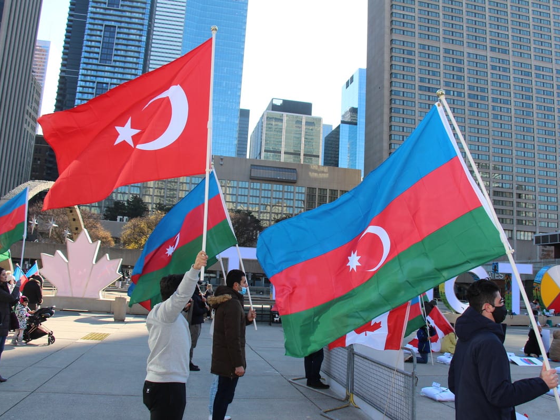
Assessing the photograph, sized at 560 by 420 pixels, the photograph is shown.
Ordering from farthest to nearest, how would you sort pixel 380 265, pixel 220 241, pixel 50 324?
pixel 50 324 > pixel 220 241 > pixel 380 265

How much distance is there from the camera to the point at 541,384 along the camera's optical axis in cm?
286

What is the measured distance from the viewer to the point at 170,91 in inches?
244

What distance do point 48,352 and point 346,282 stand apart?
748cm

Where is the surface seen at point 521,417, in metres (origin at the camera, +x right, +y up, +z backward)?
(2.79, -2.40, -5.10)

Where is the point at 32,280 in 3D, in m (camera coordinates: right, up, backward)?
(-6.32, -1.81, -11.48)

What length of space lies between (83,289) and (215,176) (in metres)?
14.7

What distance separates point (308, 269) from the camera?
516cm

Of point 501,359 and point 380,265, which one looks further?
point 380,265

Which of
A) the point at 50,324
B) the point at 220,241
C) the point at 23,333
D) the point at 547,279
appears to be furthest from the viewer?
the point at 547,279

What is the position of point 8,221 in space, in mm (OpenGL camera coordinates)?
(-8346, -364, -13814)

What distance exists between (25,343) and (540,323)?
22.2m

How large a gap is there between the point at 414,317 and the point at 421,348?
4.19 m

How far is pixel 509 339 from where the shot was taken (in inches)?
648

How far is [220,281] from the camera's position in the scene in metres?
58.7

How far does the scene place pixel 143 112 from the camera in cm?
617

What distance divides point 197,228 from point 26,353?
15.2ft

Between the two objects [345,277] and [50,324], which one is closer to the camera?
[345,277]

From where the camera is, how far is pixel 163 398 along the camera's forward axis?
3632 millimetres

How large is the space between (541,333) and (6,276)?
41.5 feet

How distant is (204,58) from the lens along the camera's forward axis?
615 cm

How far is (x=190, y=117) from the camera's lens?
6042 millimetres
